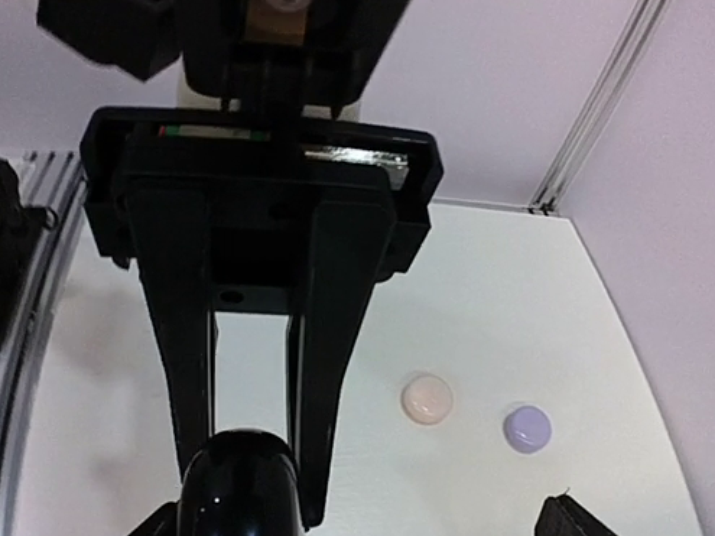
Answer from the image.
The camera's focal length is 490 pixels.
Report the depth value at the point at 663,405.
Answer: About 520 millimetres
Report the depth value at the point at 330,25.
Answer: About 70 millimetres
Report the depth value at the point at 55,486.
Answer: About 338 millimetres
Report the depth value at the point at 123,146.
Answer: About 120 millimetres
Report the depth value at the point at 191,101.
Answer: About 128 millimetres
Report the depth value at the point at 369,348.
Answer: About 506 millimetres
